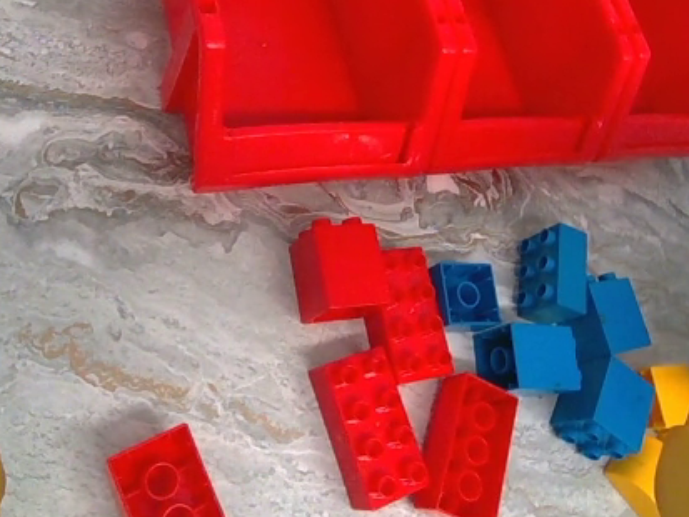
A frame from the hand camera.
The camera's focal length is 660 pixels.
Prompt: In the unaltered camera image, is the lone red brick at 172,506 to the left or right of the gripper?
Response: left

Prompt: Would it be false to say the lone red brick at 172,506 is to the left of the legos from the camera's view?
Response: no

